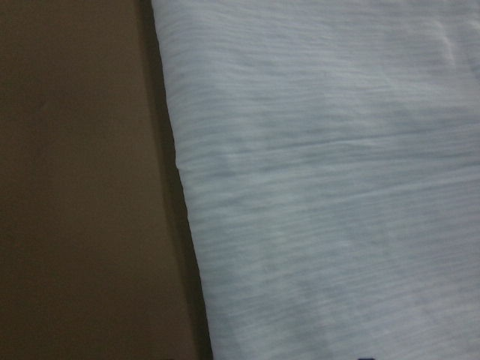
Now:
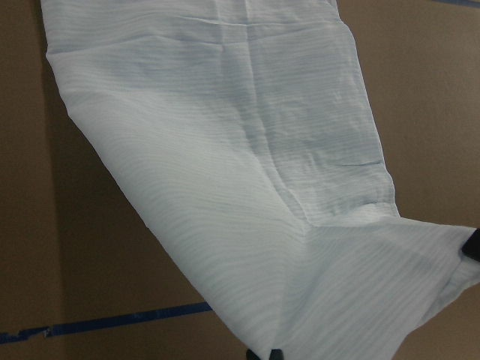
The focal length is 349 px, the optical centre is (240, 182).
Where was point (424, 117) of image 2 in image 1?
out of view
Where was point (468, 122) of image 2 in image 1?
out of view
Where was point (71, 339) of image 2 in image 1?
out of view
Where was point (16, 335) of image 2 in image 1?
out of view
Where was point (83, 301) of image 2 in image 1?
out of view
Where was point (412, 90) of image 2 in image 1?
out of view
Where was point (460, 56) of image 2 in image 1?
out of view
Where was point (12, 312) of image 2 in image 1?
out of view
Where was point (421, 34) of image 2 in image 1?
out of view
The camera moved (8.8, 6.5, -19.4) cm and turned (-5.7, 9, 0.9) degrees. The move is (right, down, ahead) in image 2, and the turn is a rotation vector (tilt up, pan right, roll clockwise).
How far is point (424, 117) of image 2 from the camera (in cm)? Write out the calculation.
Same point in image 1: out of view, so can't triangulate
Depth ≈ 47.5 cm
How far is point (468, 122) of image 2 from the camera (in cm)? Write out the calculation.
Same point in image 1: out of view, so can't triangulate
Depth ≈ 49.9 cm
